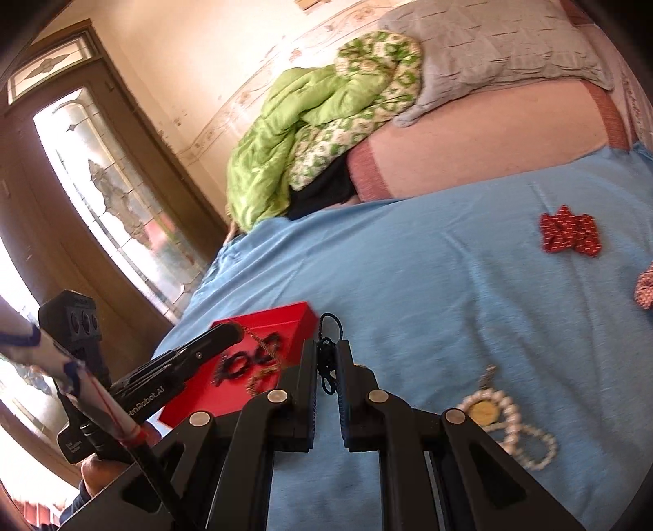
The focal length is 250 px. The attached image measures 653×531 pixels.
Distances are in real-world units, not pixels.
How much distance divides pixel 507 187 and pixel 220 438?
1.778 ft

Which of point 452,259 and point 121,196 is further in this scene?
point 121,196

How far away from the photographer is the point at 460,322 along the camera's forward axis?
0.792 ft

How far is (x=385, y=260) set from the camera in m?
0.403

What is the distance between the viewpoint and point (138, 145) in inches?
35.04

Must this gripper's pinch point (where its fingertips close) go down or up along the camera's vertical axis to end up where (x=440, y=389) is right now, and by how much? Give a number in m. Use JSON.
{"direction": "down", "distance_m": 0.063}

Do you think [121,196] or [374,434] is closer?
[374,434]

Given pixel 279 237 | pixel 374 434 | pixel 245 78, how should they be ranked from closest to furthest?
pixel 374 434 → pixel 279 237 → pixel 245 78

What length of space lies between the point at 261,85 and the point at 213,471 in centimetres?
110.9

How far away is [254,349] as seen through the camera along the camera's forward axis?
39.3 centimetres

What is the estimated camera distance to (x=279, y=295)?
0.490 metres

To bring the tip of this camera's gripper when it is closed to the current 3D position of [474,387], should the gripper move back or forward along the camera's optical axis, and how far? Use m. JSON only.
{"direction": "forward", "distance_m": 0.051}

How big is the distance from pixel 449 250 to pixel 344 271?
18.5 cm

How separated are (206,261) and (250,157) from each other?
67.3 cm

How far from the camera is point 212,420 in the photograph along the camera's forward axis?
0.200ft

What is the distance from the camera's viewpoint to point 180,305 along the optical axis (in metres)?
1.070

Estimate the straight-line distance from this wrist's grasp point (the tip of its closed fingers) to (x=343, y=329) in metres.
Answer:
0.208

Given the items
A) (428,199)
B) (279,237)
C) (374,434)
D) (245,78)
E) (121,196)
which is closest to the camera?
(374,434)

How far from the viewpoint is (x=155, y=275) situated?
0.981 meters

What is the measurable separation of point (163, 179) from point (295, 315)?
45.18 inches

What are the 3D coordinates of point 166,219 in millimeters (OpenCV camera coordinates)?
(-770, -307, 1039)

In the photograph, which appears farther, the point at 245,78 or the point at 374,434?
the point at 245,78

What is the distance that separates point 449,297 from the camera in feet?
0.903

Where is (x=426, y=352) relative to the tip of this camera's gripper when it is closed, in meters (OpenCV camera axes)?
(0.108, 0.037, 0.110)

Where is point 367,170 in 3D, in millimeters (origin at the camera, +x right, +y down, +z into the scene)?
(116, -285, 591)

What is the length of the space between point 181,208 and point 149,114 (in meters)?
0.631

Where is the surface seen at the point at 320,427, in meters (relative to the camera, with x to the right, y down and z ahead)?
(-0.002, 0.153, 0.232)
